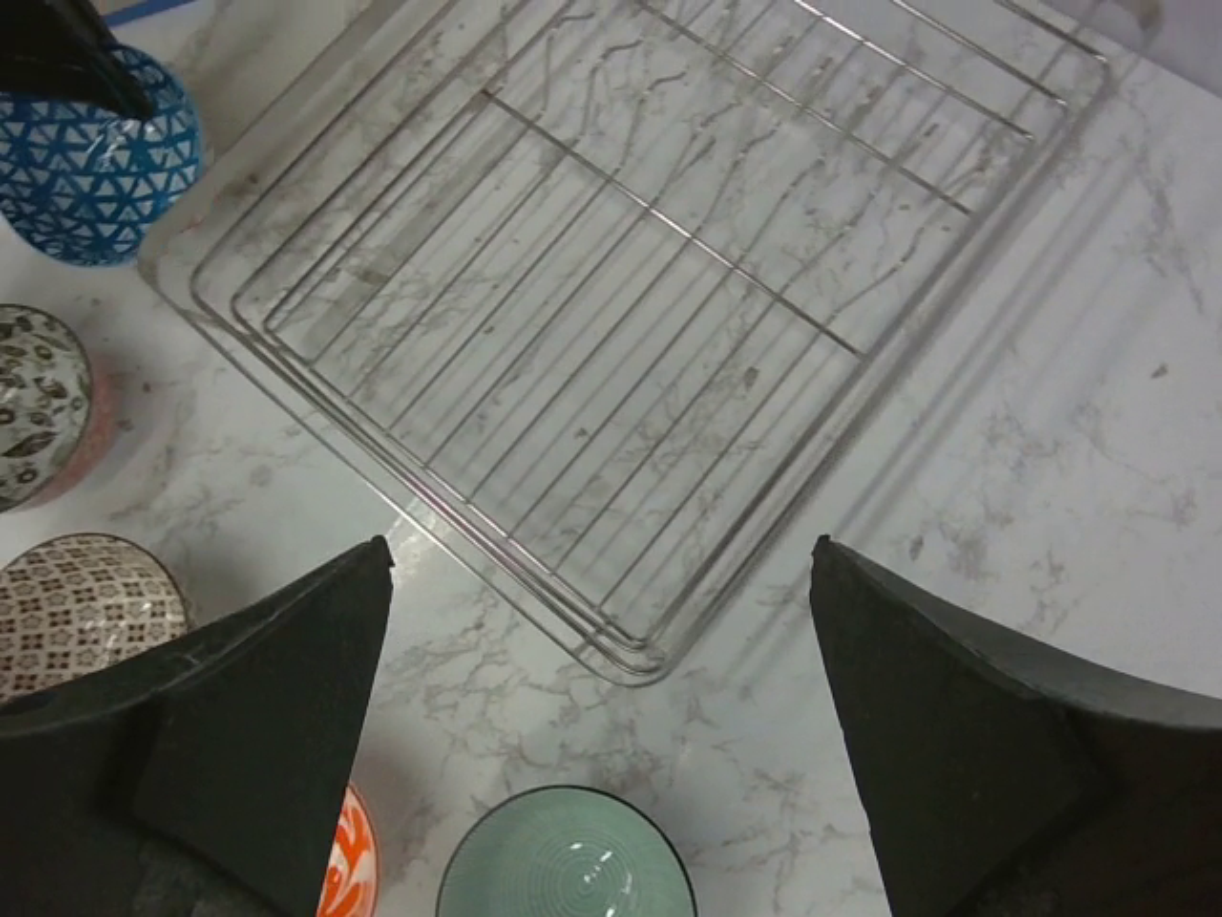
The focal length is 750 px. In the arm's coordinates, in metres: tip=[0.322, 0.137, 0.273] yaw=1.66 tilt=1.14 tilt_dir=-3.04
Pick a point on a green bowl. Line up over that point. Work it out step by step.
Green bowl: at (558, 851)
Where the gripper would land: (622, 628)
Offset right in the picture ≈ -0.032 m
Offset up in the picture ≈ -0.105 m
Picture right, in the arm's axes = (cos(yaw), sin(yaw)) = (cos(1.66), sin(1.66)) = (-0.089, 0.996)
Picture up, in the arm's axes = (-sin(yaw), cos(yaw)) = (-0.996, -0.089)
Move = offset right × picture right + offset up × picture up = -0.032 × (-0.089, 0.996) + (-0.105) × (-0.996, -0.089) = (0.107, -0.023) m
New position = tip + move = (0.322, 0.137) + (0.107, -0.023) = (0.429, 0.114) m
Distance to move = √(0.107² + (-0.023)²) = 0.109 m
Lined up to begin with (within 0.02 m)? 0.109 ≥ 0.02, so no
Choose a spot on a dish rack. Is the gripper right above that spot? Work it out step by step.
Dish rack: at (587, 268)
Where the gripper would land: (622, 628)
Offset right in the picture ≈ -0.017 m
Offset up in the picture ≈ 0.210 m
Picture right, in the arm's axes = (cos(yaw), sin(yaw)) = (cos(1.66), sin(1.66)) = (-0.089, 0.996)
Picture up, in the arm's axes = (-sin(yaw), cos(yaw)) = (-0.996, -0.089)
Move = offset right × picture right + offset up × picture up = -0.017 × (-0.089, 0.996) + 0.210 × (-0.996, -0.089) = (-0.208, -0.036) m
New position = tip + move = (0.322, 0.137) + (-0.208, -0.036) = (0.114, 0.101) m
Distance to move = √((-0.208)² + (-0.036)²) = 0.211 m
Lined up (within 0.02 m)? 0.211 ≥ 0.02, so no
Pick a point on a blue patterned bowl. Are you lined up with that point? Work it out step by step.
Blue patterned bowl: at (90, 176)
Where the gripper would land: (622, 628)
Offset right in the picture ≈ -0.280 m
Offset up in the picture ≈ 0.236 m
Picture right, in the arm's axes = (cos(yaw), sin(yaw)) = (cos(1.66), sin(1.66)) = (-0.089, 0.996)
Picture up, in the arm's axes = (-sin(yaw), cos(yaw)) = (-0.996, -0.089)
Move = offset right × picture right + offset up × picture up = -0.280 × (-0.089, 0.996) + 0.236 × (-0.996, -0.089) = (-0.210, -0.300) m
New position = tip + move = (0.322, 0.137) + (-0.210, -0.300) = (0.112, -0.163) m
Distance to move = √((-0.210)² + (-0.300)²) = 0.366 m
Lined up (within 0.02 m)? 0.366 ≥ 0.02, so no
